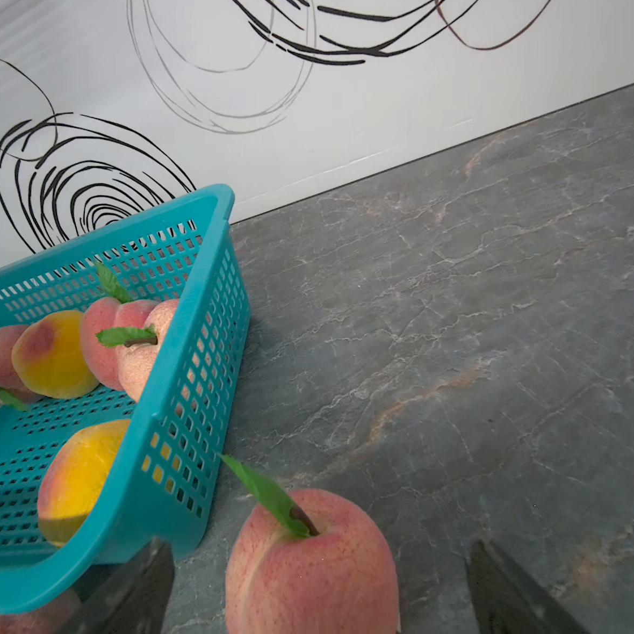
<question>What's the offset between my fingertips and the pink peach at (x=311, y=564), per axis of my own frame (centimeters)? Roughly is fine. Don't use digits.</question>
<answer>zero centimetres to the left, then five centimetres down, then two centimetres forward</answer>
